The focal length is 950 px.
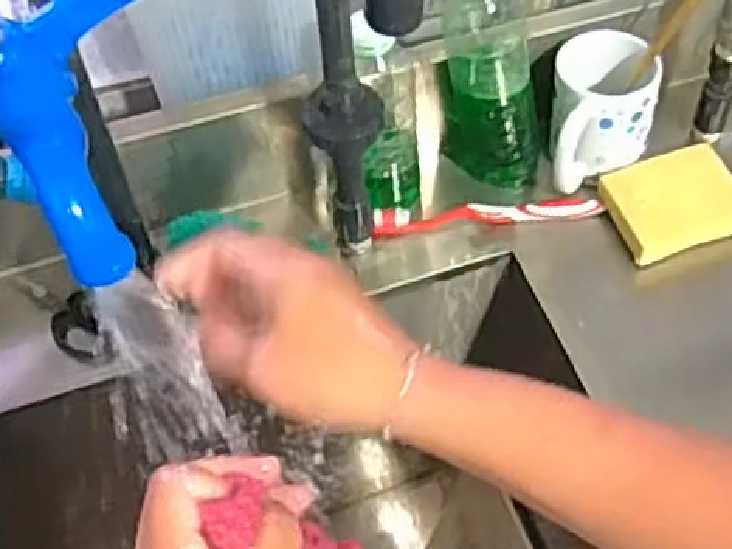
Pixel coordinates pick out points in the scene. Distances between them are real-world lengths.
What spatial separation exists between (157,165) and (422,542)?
1.590 ft

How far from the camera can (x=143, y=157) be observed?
2.255 ft

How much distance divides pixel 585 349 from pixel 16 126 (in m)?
0.469

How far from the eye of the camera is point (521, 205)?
734 millimetres

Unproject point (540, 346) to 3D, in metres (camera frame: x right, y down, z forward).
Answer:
(0.130, 0.053, 0.698)

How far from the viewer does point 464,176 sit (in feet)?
2.541

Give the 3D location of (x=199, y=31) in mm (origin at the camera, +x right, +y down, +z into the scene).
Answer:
(-113, -168, 663)

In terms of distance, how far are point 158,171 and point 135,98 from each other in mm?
155

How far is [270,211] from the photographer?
0.777m

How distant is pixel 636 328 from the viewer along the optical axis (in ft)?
2.311

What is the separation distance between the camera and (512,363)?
75.3cm

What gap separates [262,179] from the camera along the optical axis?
765 mm

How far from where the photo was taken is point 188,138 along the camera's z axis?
0.705 m

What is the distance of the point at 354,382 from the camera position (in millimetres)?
403

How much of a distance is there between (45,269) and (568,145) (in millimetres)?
417

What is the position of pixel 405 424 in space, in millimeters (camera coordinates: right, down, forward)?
(17, 61, 399)

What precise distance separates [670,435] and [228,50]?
16.80 inches

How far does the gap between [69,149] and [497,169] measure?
0.488 meters
